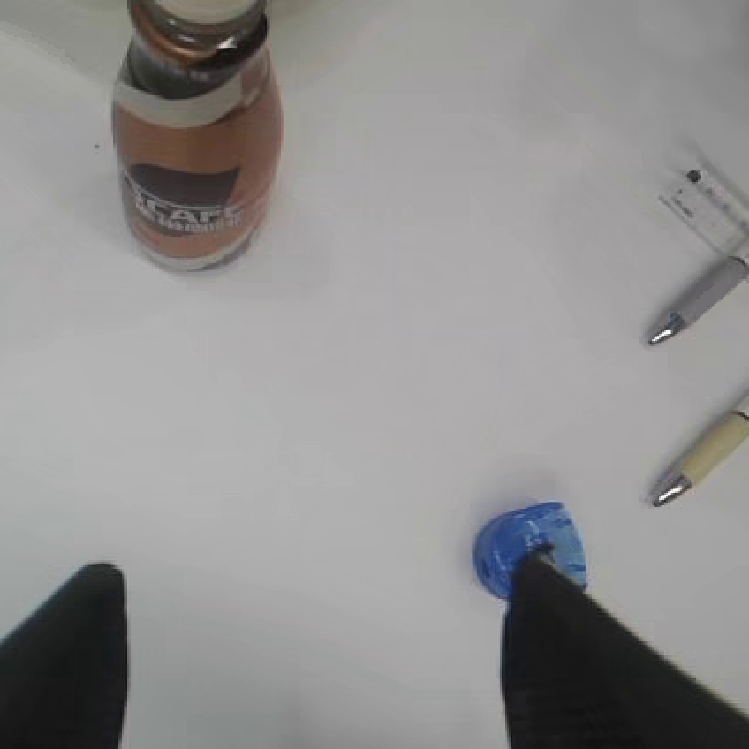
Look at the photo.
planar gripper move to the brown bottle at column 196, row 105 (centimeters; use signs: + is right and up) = -3.3, +6.1
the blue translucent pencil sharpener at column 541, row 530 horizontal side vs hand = right
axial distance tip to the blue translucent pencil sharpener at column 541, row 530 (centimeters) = 19.6
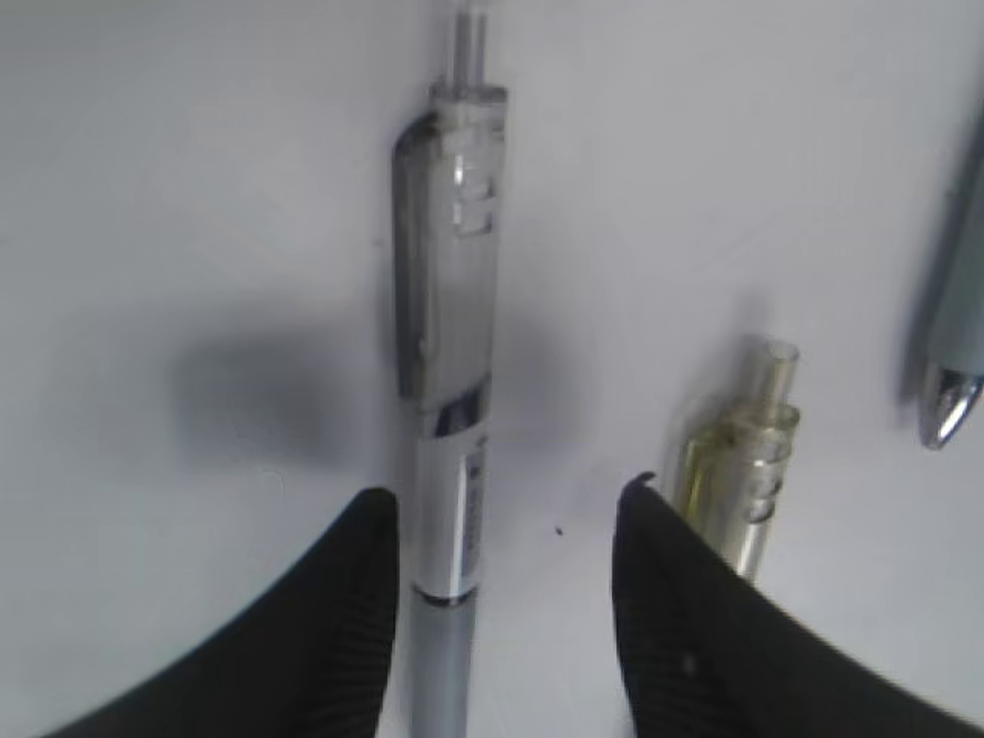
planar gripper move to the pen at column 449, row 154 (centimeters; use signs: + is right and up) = -0.8, +6.0
